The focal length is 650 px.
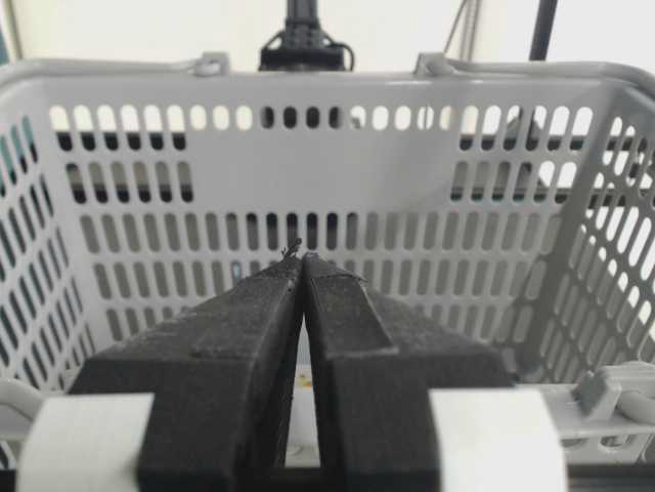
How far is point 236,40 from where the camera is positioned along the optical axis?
1022 millimetres

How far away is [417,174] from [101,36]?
782mm

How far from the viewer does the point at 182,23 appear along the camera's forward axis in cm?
101.1

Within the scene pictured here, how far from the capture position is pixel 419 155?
0.413 meters

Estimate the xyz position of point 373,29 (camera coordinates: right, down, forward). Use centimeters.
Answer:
(9.0, -33.2, 101.6)

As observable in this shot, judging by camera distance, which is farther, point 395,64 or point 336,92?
point 395,64

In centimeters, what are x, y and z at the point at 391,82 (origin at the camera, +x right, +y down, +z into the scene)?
(4.4, -9.1, 37.4)

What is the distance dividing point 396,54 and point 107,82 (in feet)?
2.433

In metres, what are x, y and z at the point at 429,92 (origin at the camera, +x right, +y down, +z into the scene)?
(0.067, -0.087, 0.381)

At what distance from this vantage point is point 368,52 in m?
1.035

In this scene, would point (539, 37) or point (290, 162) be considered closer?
point (290, 162)

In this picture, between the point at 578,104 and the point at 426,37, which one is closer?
the point at 578,104

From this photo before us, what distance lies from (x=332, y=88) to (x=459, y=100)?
77mm

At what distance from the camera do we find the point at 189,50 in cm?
103.4

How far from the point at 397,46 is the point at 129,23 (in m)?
0.423

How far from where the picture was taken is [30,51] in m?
1.042

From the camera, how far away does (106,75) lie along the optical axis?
1.214 ft

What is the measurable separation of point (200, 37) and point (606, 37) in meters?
0.650

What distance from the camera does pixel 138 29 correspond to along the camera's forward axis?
40.17 inches

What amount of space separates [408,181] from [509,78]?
0.291 feet

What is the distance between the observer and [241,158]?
1.351ft
